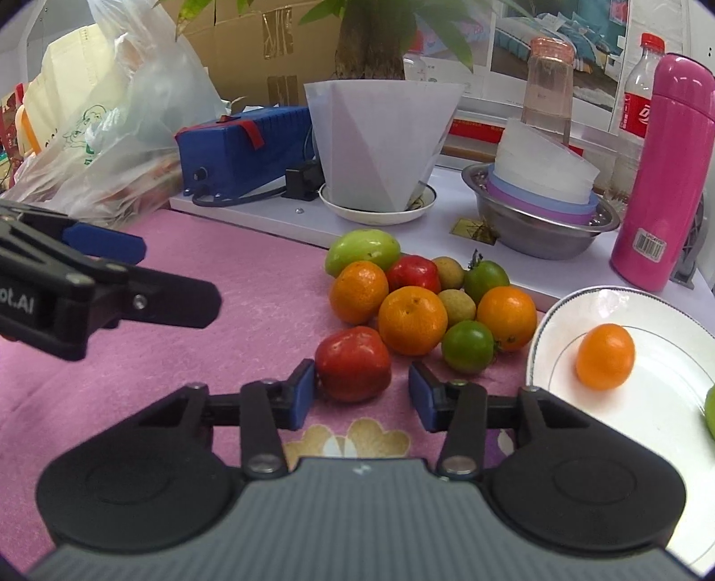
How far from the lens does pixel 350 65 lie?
22.0 cm

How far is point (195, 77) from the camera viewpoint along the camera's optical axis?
318 mm

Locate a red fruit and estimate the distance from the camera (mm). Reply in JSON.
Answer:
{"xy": [353, 363], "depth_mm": 144}

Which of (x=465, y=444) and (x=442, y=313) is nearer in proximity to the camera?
(x=465, y=444)

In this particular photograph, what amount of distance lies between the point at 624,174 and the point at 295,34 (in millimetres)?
562

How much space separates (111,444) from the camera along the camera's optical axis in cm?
4.9

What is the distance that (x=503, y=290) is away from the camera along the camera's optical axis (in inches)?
7.04

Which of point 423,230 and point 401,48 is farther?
point 423,230

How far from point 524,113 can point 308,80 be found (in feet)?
1.276

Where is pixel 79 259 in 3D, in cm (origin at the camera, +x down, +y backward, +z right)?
(-0.8, -7.0, -8.1)

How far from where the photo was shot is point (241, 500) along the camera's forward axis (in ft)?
0.146

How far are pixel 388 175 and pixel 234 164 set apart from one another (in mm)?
185

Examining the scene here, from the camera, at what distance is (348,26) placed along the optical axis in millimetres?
202

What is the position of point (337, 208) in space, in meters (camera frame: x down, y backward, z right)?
(-0.062, -0.262, -0.018)

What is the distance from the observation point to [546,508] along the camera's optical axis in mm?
39

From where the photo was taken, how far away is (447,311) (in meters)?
0.188

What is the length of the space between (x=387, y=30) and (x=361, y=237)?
0.534ft

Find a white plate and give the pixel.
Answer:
(666,402)

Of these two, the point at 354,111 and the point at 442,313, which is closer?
the point at 442,313
